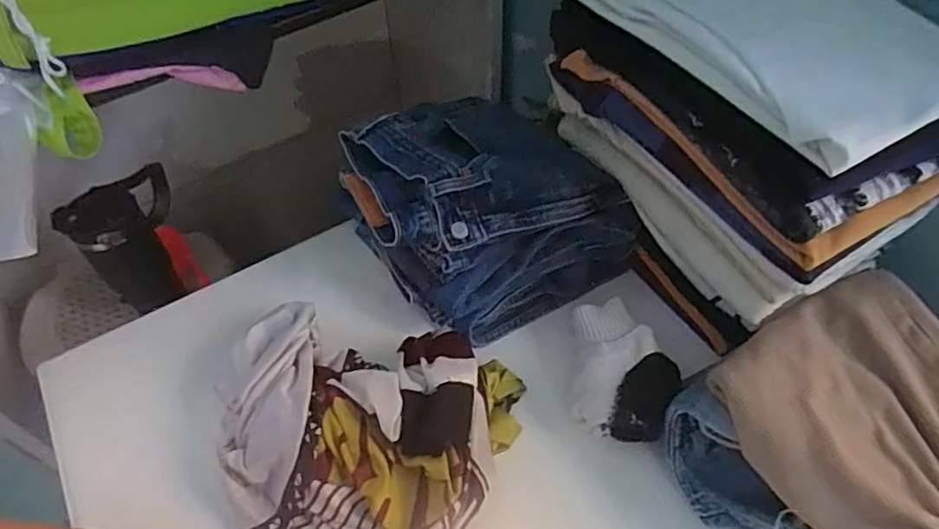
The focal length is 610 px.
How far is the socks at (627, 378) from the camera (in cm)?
58.2
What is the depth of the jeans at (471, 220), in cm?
66.5
